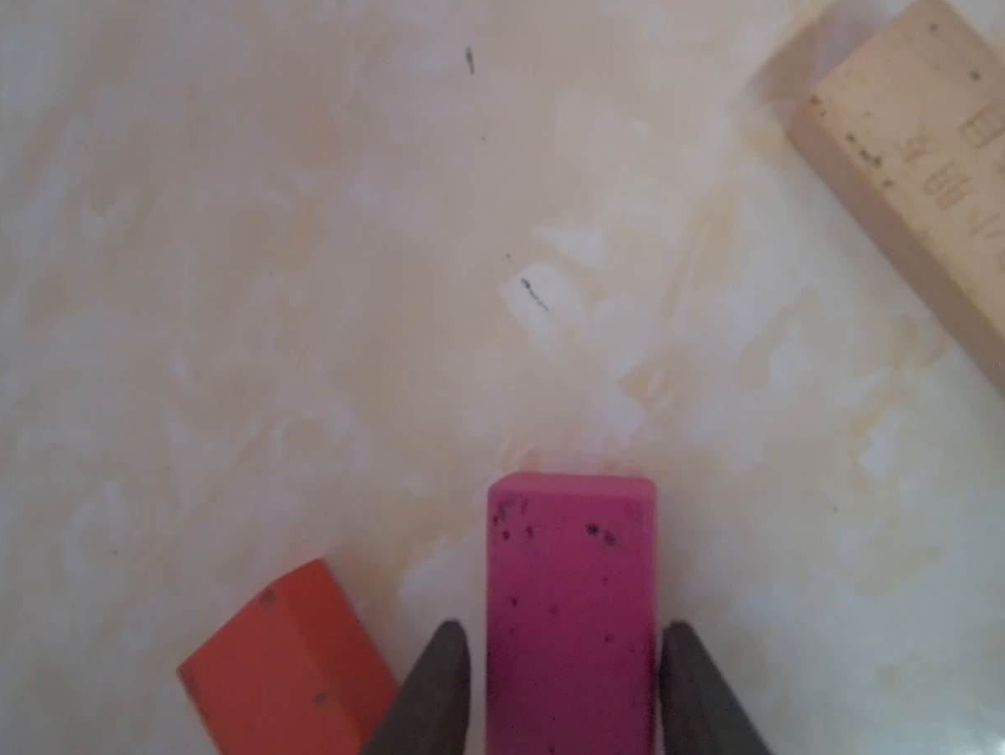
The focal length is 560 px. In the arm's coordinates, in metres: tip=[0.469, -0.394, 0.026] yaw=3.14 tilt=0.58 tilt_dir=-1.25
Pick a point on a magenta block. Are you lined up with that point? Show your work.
Magenta block: at (570, 659)
Going straight down, the gripper lands at: (564, 649)
Offset right in the image ≈ 0.003 m
Offset up in the image ≈ 0.001 m
Image right, in the arm's axes = (cos(yaw), sin(yaw)) = (cos(3.14), sin(3.14)) = (-1.000, 0.002)
Image up, in the arm's axes = (-sin(yaw), cos(yaw)) = (-0.002, -1.000)
Move = offset right × image right + offset up × image up = 0.003 × (-1.000, 0.002) + 0.001 × (-0.002, -1.000) = (-0.003, -0.001) m
New position = tip + move = (0.469, -0.394) + (-0.003, -0.001) = (0.466, -0.395) m
Length of the move = √((-0.003)² + (-0.001)²) = 0.003 m
Lined up (within 0.02 m)? 0.003 < 0.02, so yes
